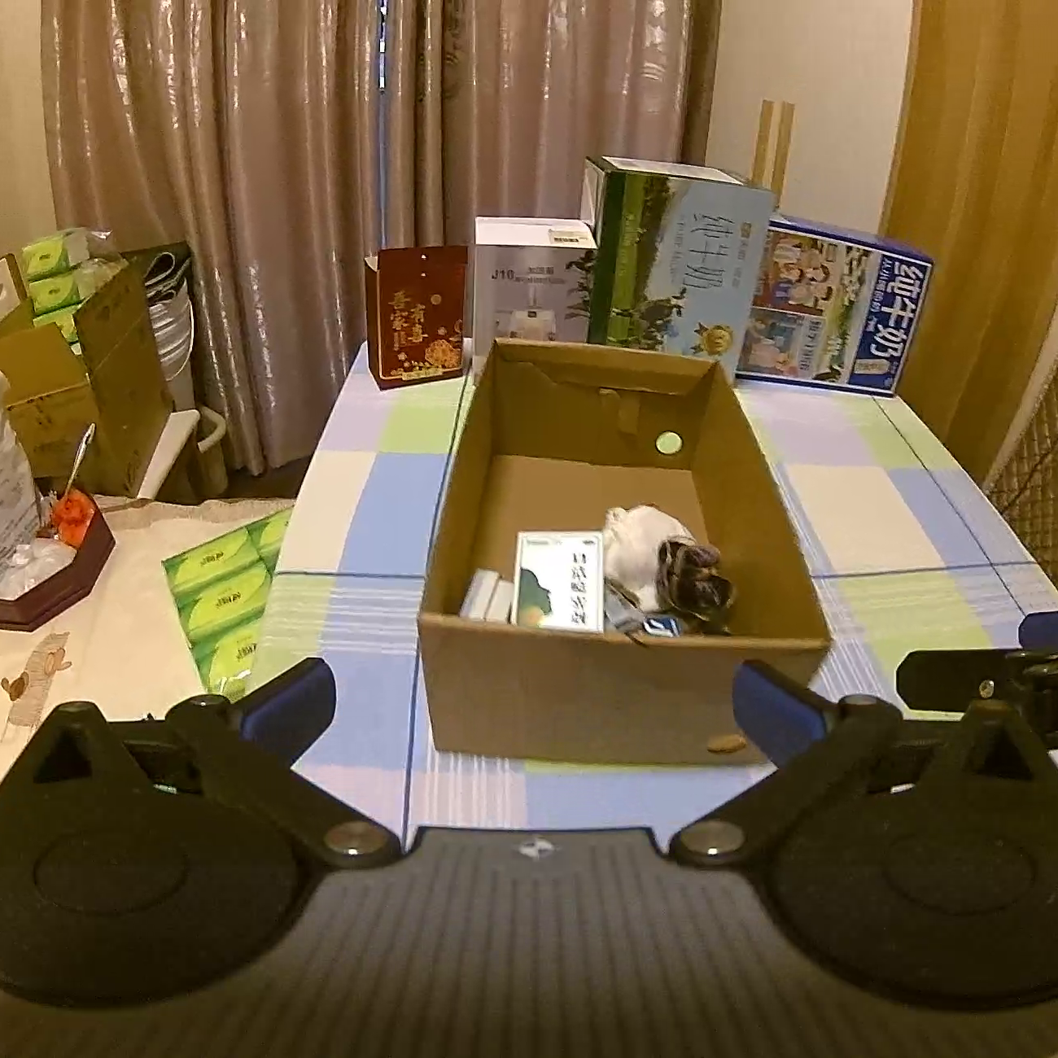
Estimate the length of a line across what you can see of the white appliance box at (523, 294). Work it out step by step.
Real size: about 13.6 cm
Edge pixels: (469, 293), (589, 296)
Size in pixels = sqrt((589 - 469)^2 + (296 - 293)^2) = 120 px
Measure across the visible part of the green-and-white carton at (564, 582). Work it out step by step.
Real size: about 5.5 cm
Edge pixels: (516, 582), (604, 582)
Size in pixels = 604 - 516 = 88 px
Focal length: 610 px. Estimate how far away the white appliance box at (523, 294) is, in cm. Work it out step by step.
Depth = focal length * real size / size in pixels = 610 * 13.6 / 120 = 69.1 cm
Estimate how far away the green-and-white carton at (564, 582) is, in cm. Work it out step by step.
Depth = focal length * real size / size in pixels = 610 * 5.5 / 88 = 38.1 cm
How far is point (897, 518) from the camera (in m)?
0.581
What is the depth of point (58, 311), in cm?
95.1
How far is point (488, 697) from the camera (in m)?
0.317
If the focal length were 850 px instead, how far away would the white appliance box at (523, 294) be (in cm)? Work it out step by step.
Depth = focal length * real size / size in pixels = 850 * 13.6 / 120 = 96.3 cm
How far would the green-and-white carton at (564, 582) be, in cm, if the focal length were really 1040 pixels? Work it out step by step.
Depth = focal length * real size / size in pixels = 1040 * 5.5 / 88 = 65.0 cm
